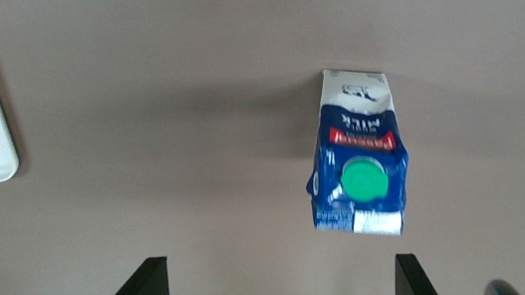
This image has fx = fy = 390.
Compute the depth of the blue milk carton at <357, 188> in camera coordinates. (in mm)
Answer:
296 millimeters
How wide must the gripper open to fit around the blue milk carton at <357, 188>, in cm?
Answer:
7.2 centimeters
